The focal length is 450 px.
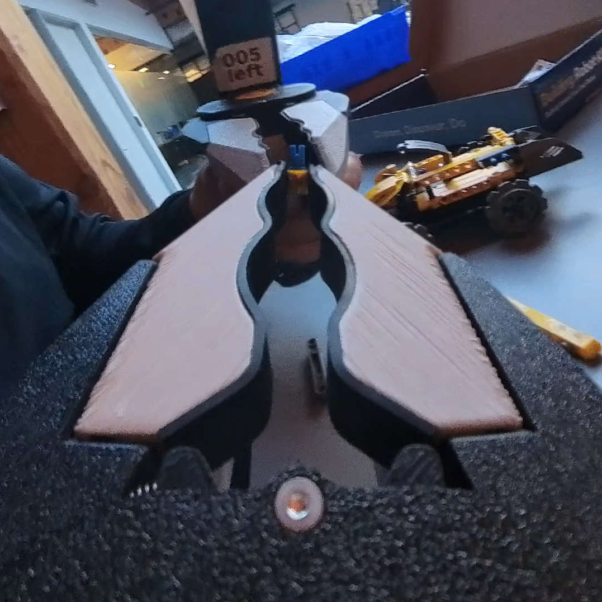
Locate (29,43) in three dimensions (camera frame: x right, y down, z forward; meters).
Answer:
(-0.607, -0.581, 0.915)

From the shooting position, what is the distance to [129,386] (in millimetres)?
73

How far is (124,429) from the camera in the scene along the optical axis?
0.07 m

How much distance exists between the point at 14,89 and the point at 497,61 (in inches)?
36.66

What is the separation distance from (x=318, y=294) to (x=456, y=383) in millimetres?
306

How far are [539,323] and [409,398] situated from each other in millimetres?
194

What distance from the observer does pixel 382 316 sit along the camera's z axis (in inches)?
3.31

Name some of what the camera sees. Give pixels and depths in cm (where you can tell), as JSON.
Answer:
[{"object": "yellow beam", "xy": [559, 335]}, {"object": "open cardboard box", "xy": [519, 3], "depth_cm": 57.5}, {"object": "blue pin", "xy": [295, 160]}, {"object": "yellow toy car", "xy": [461, 178], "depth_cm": 34.3}]

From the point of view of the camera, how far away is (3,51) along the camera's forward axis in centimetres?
83.5

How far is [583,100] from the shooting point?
44.5 centimetres

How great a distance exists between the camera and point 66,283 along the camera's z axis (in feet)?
1.41

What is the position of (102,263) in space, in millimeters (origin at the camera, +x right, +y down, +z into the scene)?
(-185, -41, 423)

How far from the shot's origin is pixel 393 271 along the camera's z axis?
93mm

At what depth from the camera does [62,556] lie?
53mm
